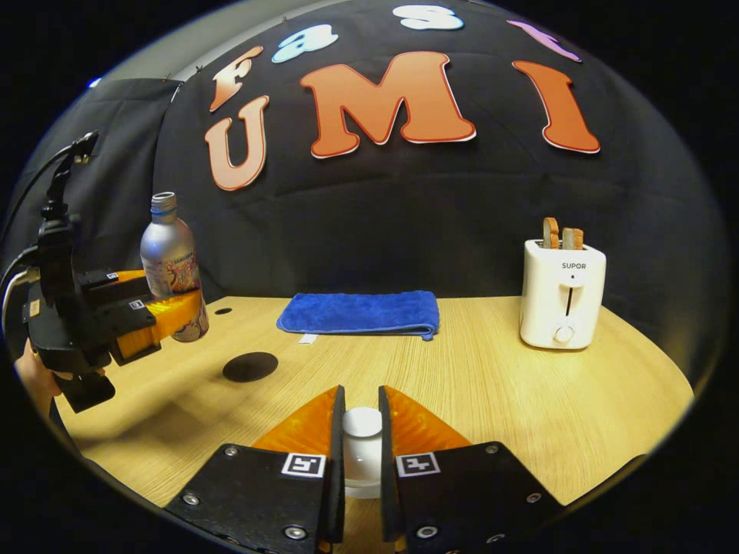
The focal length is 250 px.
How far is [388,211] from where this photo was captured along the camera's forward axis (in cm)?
56.2

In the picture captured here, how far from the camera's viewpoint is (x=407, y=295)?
530 mm

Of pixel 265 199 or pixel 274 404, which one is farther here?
pixel 265 199

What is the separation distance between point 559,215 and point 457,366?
45.4 cm

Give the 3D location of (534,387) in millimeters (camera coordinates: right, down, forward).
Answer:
(196, 144, 210)

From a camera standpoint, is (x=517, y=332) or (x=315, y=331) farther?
(x=315, y=331)

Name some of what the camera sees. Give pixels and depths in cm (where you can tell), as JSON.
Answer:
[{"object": "blue cloth", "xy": [360, 313], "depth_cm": 48.0}, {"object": "white lid knob", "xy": [362, 423]}, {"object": "toaster", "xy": [563, 292], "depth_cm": 27.6}, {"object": "dark round coaster", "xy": [250, 366], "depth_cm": 33.9}]

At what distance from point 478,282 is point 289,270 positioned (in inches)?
20.95

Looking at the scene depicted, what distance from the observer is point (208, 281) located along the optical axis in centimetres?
87.1

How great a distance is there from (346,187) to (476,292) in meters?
0.433

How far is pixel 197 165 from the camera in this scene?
679 millimetres

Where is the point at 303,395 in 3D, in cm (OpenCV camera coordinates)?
(-8.1, 16.7, 26.5)

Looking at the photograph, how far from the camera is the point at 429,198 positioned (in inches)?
20.36

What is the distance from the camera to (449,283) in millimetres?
581

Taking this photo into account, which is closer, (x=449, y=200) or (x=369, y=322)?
(x=369, y=322)

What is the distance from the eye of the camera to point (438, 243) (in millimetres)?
555

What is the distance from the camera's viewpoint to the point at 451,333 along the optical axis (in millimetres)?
387

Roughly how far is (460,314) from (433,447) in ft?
1.369
